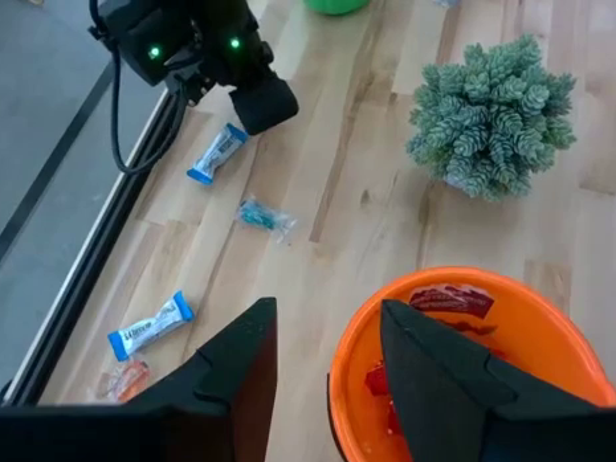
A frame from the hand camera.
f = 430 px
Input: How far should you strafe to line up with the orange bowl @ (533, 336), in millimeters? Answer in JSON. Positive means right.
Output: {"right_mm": 159}
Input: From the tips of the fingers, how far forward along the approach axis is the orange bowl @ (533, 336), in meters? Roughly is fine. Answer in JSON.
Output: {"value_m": 0.16}
